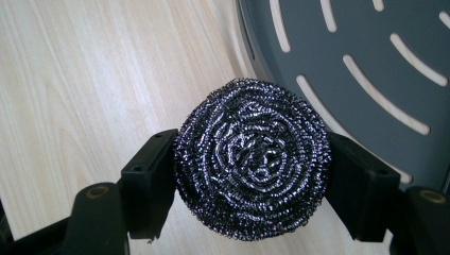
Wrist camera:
Query: From the viewpoint of the camera, is the dark matt slotted metal tray at (416, 151) to the right or left of the round steel-wool scourer?
Result: right
Query: With the camera as the reference point, is the round steel-wool scourer closer or farther than the dark matt slotted metal tray at (416, 151)?
Result: closer
Query: Is the round steel-wool scourer narrow enough for a 6.3 cm grip?
Result: yes
